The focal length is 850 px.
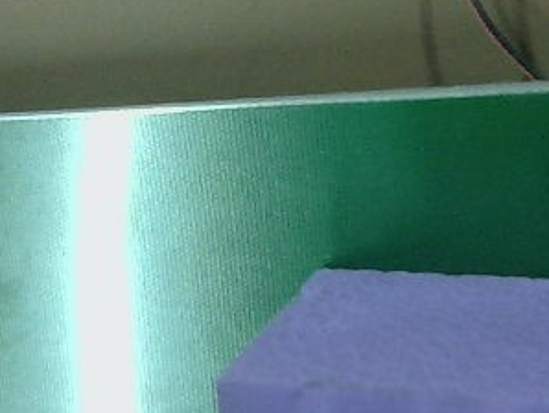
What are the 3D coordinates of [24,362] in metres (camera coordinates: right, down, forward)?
(-0.058, 0.036, 0.204)

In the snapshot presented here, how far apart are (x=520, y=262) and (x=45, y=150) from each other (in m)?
0.106

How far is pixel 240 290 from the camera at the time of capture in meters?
0.186

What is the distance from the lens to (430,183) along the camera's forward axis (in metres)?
0.169

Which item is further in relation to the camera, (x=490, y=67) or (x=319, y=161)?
(x=490, y=67)

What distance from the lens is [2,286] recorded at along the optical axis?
0.203 meters

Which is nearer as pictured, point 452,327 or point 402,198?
point 452,327

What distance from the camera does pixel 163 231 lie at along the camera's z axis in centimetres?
18.8

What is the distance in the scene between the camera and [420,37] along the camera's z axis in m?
0.232

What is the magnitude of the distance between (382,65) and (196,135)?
76mm

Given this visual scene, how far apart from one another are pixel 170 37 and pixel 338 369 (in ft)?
0.474

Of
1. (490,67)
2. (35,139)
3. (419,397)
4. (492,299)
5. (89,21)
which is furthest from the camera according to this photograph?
(89,21)

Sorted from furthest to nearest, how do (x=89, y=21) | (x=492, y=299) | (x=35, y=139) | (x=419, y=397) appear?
(x=89, y=21), (x=35, y=139), (x=492, y=299), (x=419, y=397)

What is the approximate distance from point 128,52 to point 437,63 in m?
0.093

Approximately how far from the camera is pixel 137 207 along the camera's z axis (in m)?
0.189

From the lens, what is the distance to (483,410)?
0.129 metres

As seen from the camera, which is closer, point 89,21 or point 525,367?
point 525,367

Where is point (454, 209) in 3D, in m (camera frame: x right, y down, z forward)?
(0.036, 0.001, 0.169)

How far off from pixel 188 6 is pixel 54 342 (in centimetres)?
10.6

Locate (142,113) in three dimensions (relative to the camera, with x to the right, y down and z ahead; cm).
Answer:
(-2.8, -2.0, 18.4)

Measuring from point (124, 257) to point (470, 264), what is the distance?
0.076 meters

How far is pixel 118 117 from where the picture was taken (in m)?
0.186

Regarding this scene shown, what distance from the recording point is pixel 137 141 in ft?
0.611
